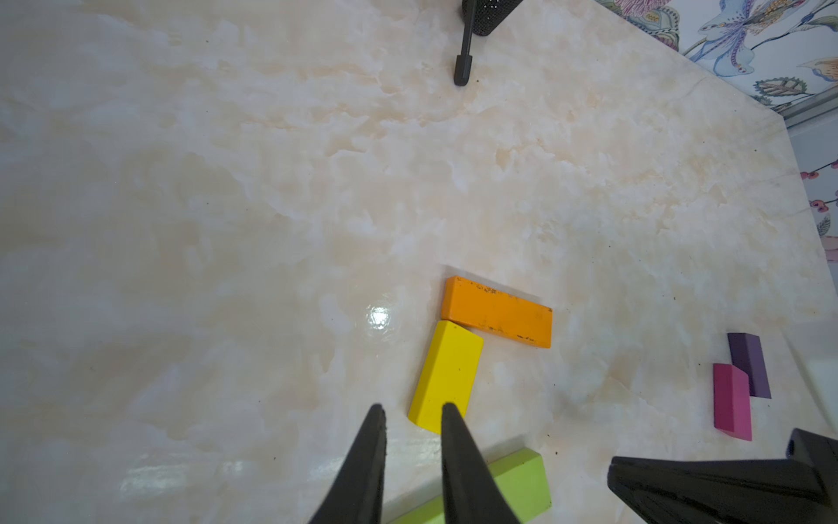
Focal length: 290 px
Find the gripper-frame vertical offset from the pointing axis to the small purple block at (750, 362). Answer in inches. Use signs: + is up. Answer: -5.6
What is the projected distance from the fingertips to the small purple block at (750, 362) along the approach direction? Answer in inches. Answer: 6.4
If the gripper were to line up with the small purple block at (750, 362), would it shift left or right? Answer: right
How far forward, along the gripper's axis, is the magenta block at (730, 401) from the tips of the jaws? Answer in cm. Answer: 13.0
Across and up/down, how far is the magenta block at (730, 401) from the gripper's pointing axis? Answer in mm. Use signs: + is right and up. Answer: 304, -157
